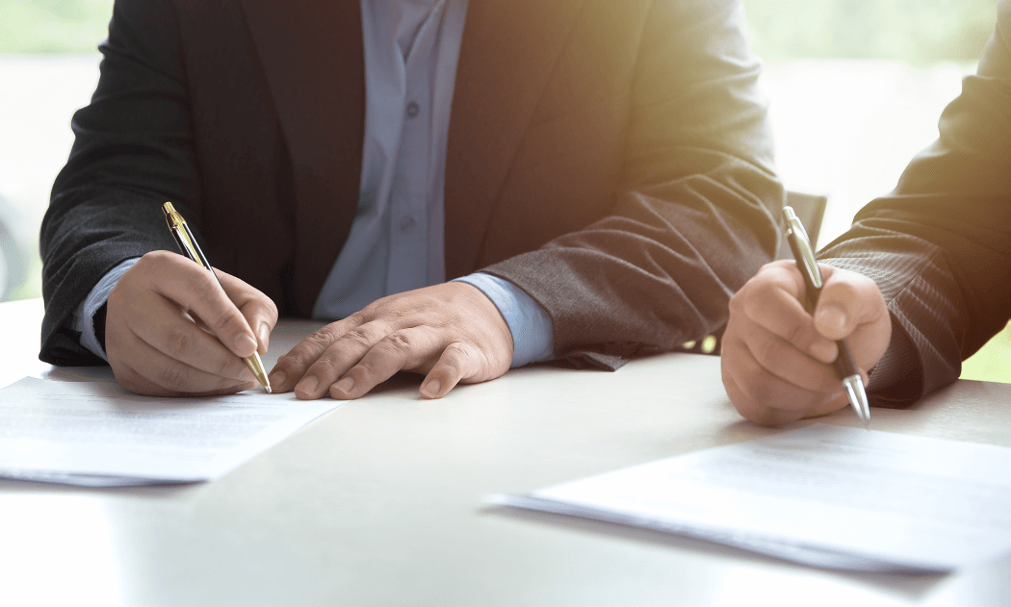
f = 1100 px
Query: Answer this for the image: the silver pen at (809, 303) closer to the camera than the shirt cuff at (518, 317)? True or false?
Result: true
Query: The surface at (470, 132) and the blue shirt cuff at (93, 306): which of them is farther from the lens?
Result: surface at (470, 132)
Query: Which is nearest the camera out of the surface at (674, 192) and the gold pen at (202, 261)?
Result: gold pen at (202, 261)
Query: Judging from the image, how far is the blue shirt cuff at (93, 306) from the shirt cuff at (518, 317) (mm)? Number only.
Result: 276
